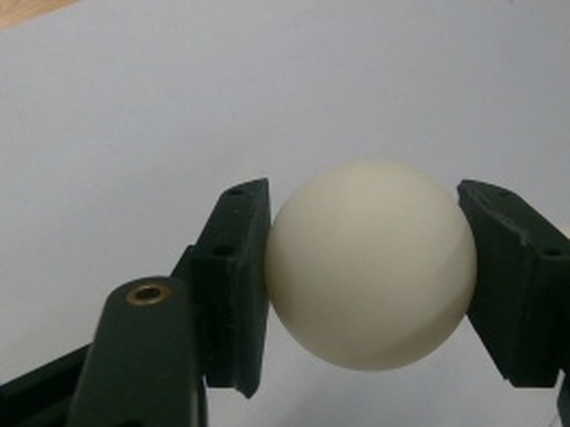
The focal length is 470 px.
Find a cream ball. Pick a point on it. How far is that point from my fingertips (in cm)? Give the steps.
Where the fingertips would meet: at (354, 240), depth ≈ 10.8 cm
Cream ball: at (371, 263), depth ≈ 8.8 cm
Forward = object depth − fingertip depth = 8.8 − 10.8 = -2.0 cm
Right of the fingertips ≈ 0.2 cm
Down from the fingertips ≈ 0.5 cm
Distance = √(forward² + right² + down²) = √((-2.0)² + 0.2² + 0.5²) = 2.1 cm
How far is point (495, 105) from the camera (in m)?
0.25
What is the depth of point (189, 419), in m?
0.06
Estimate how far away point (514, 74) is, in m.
0.27
